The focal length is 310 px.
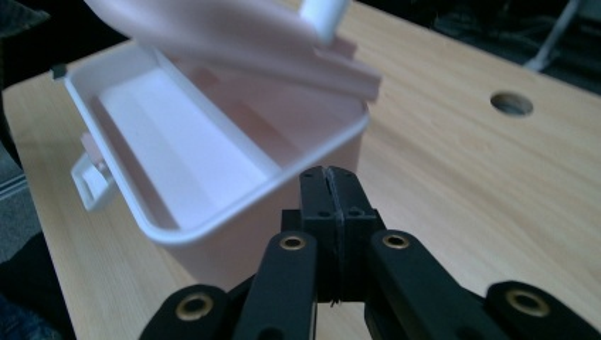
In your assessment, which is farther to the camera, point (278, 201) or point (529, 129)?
point (529, 129)

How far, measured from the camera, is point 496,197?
30.3 cm

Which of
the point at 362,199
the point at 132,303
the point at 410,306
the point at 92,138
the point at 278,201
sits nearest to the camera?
the point at 410,306

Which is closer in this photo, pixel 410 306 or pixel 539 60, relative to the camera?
pixel 410 306

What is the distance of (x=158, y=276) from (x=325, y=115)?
0.21 m

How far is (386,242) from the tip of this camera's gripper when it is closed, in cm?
4.7

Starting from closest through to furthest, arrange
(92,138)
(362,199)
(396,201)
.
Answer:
(362,199)
(92,138)
(396,201)

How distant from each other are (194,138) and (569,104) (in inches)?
17.48

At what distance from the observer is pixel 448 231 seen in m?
0.28

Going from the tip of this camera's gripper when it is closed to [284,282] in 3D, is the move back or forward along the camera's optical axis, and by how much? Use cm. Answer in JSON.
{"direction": "back", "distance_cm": 5.5}

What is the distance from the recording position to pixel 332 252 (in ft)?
0.26

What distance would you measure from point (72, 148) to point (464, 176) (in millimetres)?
469

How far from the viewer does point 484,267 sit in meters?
0.26

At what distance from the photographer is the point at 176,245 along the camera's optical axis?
0.493 ft

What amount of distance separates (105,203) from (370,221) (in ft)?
0.65

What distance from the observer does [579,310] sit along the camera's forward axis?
0.775 ft

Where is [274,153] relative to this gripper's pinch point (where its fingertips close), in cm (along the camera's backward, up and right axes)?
(-10.5, 1.8, -2.7)

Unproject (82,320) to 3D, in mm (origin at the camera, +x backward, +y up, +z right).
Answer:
(-257, -127, -182)

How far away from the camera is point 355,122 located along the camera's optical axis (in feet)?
0.65

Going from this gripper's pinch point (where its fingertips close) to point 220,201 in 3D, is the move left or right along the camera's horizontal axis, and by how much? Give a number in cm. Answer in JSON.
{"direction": "left", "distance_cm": 5.8}

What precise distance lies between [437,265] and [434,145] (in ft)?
1.06

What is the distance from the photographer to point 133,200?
6.41 inches

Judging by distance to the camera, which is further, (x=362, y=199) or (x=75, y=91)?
(x=75, y=91)

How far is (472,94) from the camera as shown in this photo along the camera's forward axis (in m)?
0.40

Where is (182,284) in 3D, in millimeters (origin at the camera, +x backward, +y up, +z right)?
(-271, -101, -104)

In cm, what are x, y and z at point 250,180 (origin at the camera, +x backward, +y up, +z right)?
(-20.1, -0.7, -3.2)

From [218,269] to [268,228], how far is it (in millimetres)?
38
